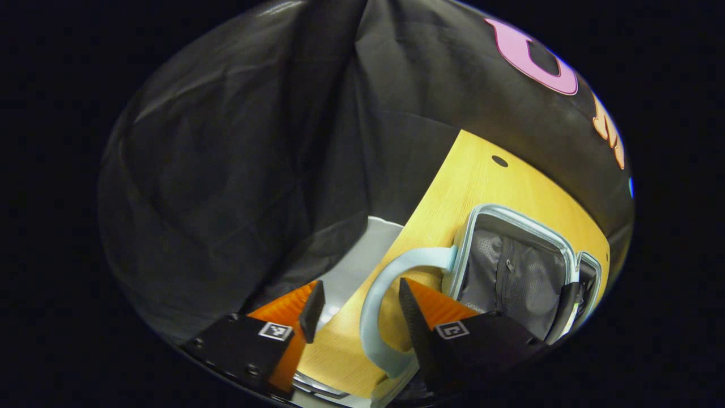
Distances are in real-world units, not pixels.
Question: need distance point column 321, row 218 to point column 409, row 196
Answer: 402 millimeters.

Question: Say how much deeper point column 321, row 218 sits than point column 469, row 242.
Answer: 574 millimeters.

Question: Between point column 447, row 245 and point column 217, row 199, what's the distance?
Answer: 425 millimeters.

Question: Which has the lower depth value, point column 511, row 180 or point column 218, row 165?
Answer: Point column 218, row 165.

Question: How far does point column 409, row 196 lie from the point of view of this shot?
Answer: 801 millimeters.

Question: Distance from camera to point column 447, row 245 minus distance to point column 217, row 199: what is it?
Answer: -67 millimeters.

